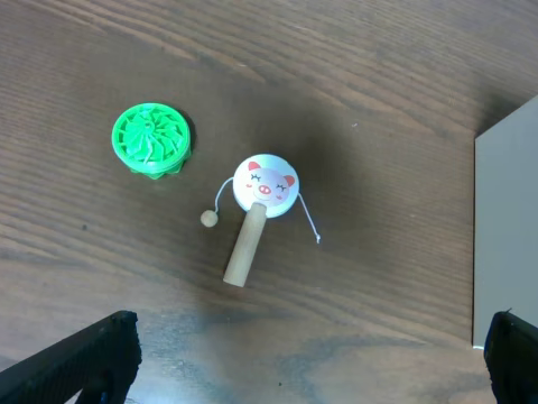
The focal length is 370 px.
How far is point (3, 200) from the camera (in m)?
0.24
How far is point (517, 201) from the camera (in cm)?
26.7
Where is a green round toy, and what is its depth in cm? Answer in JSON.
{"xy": [151, 130], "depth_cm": 25.1}
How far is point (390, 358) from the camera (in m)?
0.27
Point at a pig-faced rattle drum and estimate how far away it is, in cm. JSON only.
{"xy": [266, 181], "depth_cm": 27.5}
